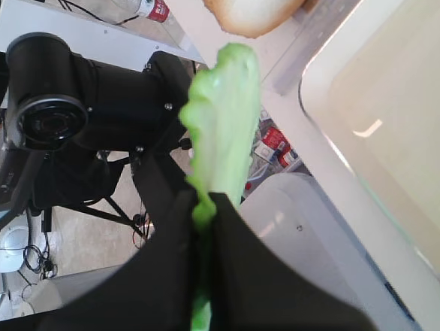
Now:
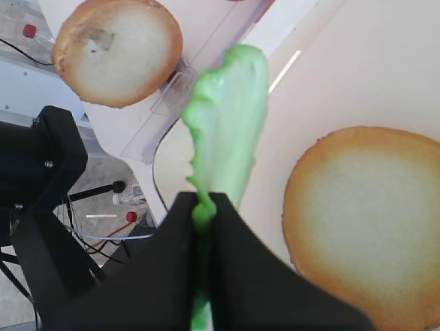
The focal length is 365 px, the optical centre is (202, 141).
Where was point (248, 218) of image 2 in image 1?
[420, 137]
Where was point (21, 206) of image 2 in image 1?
[142, 149]
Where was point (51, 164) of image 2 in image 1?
[170, 106]
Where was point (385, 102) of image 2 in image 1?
out of view
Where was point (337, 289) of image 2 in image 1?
out of view
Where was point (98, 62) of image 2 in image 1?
out of view
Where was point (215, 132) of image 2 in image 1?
moved
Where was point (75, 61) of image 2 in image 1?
out of view
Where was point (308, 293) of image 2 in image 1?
on the gripper
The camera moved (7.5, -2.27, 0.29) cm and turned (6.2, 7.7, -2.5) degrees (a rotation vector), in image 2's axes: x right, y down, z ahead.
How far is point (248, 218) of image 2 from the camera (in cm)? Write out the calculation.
In image 1: (420, 137)
Lens distortion: small
Without the rotation = (420, 137) rotated by (-6.2, -7.7, 2.5) degrees = (358, 184)
Shift in x = 358 - 248 = 110 px
Pixels from centre = 358 - 202 = 156 px
Depth = (focal length * move right - pixels from centre * move ahead) / shift = (365 * 7.5 - 156 * 0.29) / 110 = (2737.5 - 45.24) / 110 = 2692.26 / 110 = 24.5 cm
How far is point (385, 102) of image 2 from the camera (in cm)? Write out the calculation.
In image 1: out of view, so can't triangulate
Depth by eye ≈ 20.6 cm
